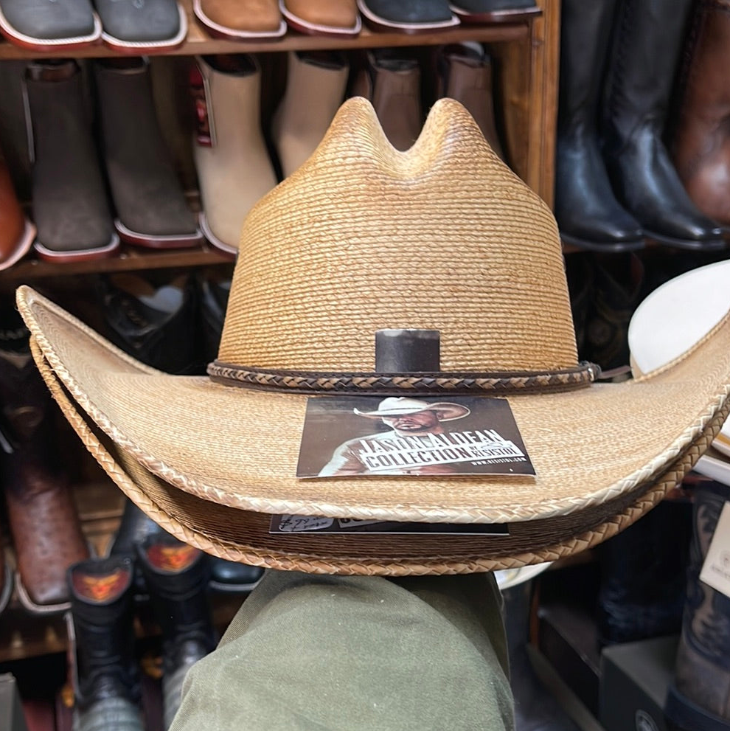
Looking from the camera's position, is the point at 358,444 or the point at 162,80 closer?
the point at 358,444

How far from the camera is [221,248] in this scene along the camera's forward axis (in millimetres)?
1193

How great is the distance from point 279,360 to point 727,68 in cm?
114

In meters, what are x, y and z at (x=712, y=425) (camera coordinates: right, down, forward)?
(0.25, 0.04, 0.51)

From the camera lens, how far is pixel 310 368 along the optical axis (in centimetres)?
58

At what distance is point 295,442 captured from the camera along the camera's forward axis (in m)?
0.48

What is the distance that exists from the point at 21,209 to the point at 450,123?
0.82 metres

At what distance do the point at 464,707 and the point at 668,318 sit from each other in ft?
2.38

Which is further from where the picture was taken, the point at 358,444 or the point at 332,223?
the point at 332,223

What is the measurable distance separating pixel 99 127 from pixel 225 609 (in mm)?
916

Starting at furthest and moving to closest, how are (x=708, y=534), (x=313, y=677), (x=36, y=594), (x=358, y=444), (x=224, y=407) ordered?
(x=36, y=594)
(x=708, y=534)
(x=224, y=407)
(x=358, y=444)
(x=313, y=677)

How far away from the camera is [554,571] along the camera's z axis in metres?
1.54

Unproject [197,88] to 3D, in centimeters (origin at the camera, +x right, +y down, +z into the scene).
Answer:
(-28, -47, 120)

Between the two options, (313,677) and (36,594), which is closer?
(313,677)

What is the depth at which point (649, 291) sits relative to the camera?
57.4 inches

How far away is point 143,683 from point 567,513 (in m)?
1.18

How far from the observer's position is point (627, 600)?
1.35 m

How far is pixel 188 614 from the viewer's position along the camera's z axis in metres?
1.22

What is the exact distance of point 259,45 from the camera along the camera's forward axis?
3.49 ft

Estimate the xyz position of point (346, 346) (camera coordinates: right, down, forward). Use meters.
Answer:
(-0.02, -0.02, 0.56)

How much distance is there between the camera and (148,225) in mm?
1171

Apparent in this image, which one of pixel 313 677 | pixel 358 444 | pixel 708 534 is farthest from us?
pixel 708 534

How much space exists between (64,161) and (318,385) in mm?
839
